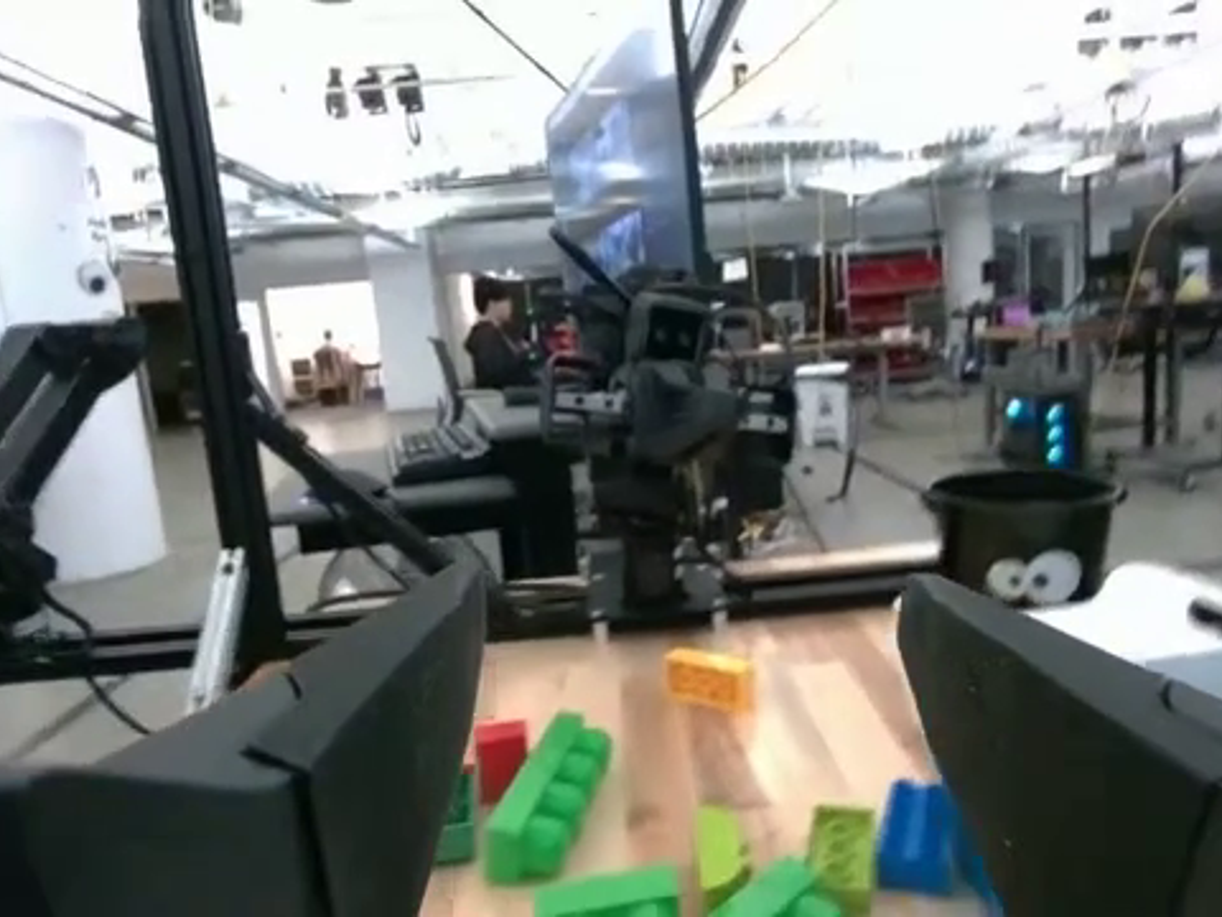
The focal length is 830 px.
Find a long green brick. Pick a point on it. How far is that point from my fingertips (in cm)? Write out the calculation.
Where the fingertips would meet: at (697, 603), depth: about 10.9 cm
Long green brick: at (533, 826), depth: about 42.8 cm
Ahead = object depth - fingertip depth = 42.8 - 10.9 = 31.9 cm
Right of the fingertips: about -5.4 cm
Down from the fingertips: about 17.0 cm
Straight-line distance = sqrt(ahead^2 + right^2 + down^2) = sqrt(31.9^2 + (-5.4)^2 + 17.0^2) = 36.5 cm
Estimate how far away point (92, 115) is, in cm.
435.8
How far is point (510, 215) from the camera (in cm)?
494.8
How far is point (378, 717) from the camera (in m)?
0.071
